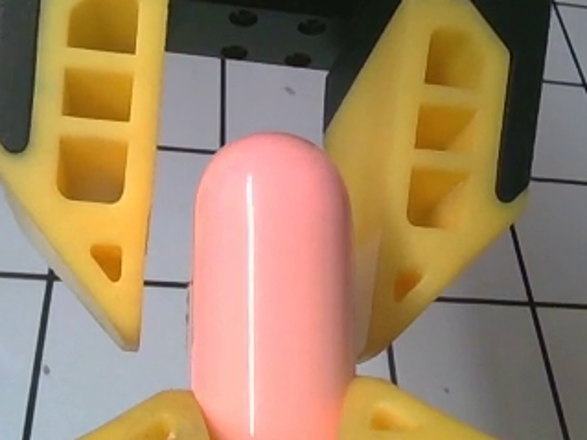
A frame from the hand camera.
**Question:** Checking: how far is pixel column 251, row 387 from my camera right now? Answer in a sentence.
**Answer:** Pixel column 251, row 387 sits about 0.086 meters away.

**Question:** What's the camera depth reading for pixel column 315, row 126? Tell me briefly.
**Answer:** 0.518 meters.

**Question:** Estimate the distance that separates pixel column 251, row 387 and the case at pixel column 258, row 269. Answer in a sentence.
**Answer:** That's roughly 0.014 meters.

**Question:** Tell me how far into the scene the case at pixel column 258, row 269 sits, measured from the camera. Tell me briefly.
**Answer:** Looks like 0.089 meters.

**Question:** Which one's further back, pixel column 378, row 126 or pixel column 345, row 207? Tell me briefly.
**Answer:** Pixel column 378, row 126, by depth.

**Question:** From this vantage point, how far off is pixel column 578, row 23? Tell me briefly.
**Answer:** Maybe 0.647 meters.

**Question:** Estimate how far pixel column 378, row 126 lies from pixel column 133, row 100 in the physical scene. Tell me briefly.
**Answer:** Close to 0.044 meters.

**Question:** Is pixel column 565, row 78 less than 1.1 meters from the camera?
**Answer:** yes

